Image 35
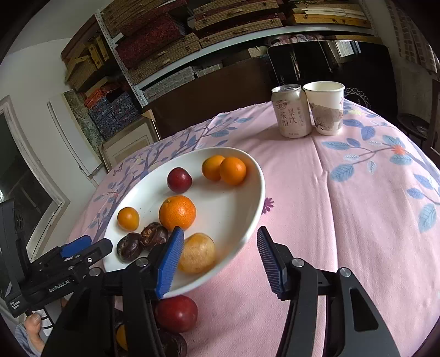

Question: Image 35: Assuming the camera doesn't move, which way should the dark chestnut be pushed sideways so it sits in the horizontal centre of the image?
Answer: right

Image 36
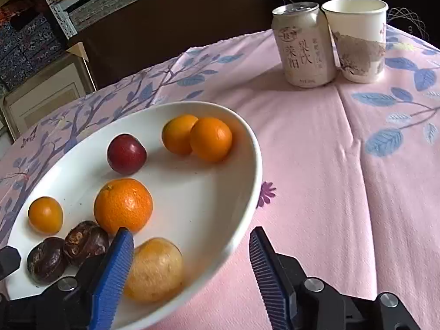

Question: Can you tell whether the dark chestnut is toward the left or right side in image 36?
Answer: left

